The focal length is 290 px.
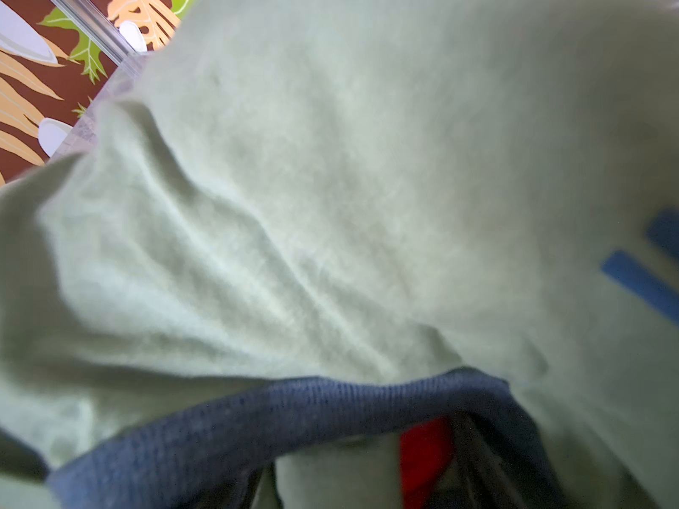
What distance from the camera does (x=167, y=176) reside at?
8.0 cm

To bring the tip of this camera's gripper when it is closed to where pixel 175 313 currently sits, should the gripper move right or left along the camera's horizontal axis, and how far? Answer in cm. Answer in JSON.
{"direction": "left", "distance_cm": 4.5}

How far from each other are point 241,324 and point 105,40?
80.9cm

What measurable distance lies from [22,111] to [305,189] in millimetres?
769

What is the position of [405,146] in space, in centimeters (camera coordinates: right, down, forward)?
(1.3, -1.9, 5.4)

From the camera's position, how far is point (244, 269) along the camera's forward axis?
0.069 metres

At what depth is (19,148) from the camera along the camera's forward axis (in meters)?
0.551

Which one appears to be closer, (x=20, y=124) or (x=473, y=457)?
(x=473, y=457)

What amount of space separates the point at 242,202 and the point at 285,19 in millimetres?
41

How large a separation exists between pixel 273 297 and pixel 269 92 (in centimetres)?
4.5

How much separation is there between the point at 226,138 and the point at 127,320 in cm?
5.0

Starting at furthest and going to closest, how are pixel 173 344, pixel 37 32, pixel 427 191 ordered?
pixel 37 32, pixel 173 344, pixel 427 191

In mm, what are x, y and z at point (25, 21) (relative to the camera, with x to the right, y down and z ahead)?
(-536, -375, 526)

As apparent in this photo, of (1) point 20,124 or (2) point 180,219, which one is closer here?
(2) point 180,219

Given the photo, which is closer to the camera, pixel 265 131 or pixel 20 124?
pixel 265 131

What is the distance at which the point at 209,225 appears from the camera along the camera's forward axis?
0.236 feet

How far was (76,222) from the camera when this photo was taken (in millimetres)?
86

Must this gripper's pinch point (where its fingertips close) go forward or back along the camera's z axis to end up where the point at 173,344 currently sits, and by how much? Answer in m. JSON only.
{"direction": "back", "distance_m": 0.021}

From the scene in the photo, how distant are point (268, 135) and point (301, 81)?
13mm

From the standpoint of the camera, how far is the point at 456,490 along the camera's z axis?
79mm

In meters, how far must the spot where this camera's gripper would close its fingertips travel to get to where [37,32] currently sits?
0.815

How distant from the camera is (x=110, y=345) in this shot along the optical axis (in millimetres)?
76

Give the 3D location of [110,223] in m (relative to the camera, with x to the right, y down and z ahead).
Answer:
(-0.061, -0.008, 0.080)

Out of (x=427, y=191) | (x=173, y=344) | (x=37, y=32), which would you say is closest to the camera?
(x=427, y=191)

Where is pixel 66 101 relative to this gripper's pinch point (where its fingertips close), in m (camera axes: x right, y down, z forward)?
(-0.533, -0.330, 0.495)

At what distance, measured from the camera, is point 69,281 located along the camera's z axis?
0.267 ft

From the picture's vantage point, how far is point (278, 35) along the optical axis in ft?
0.223
